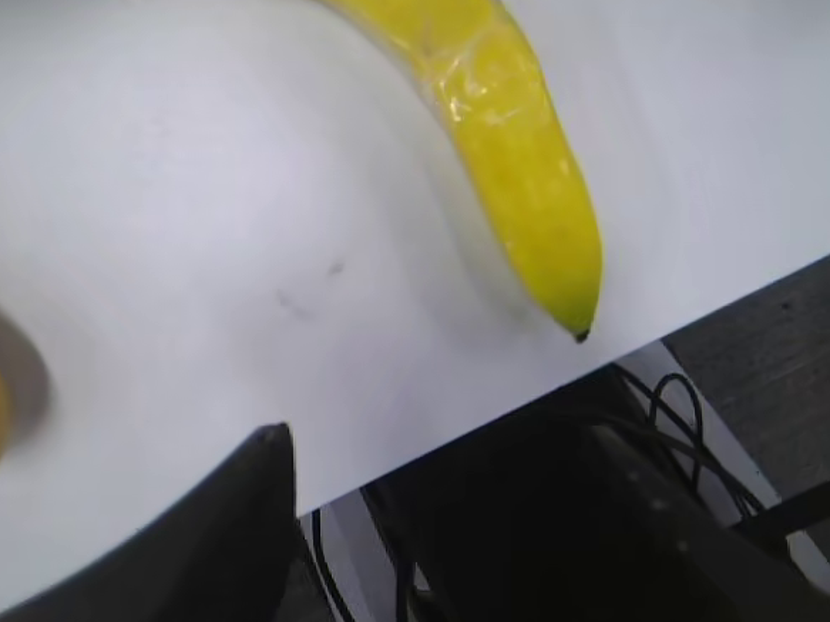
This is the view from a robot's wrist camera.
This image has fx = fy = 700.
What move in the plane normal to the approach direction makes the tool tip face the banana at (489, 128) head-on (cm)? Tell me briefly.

About 1.7 cm right and 4.6 cm up.

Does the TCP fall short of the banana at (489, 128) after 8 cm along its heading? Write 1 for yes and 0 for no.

1

